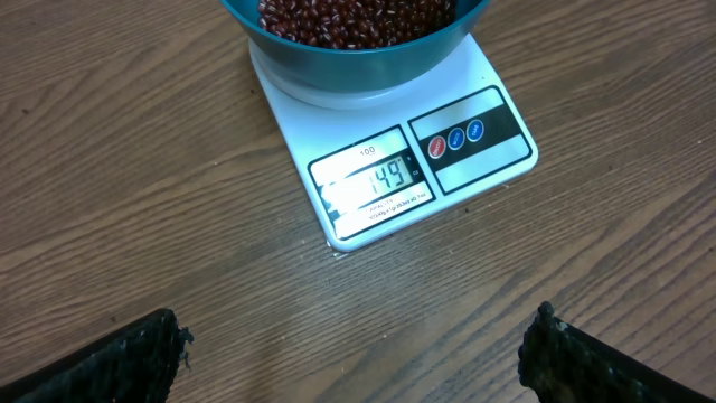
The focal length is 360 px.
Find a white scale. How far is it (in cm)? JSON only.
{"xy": [401, 149], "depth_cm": 23.9}
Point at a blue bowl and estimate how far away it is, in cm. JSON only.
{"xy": [374, 68], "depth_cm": 18.0}
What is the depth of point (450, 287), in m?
0.23
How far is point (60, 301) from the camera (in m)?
0.24
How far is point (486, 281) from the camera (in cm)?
23.3
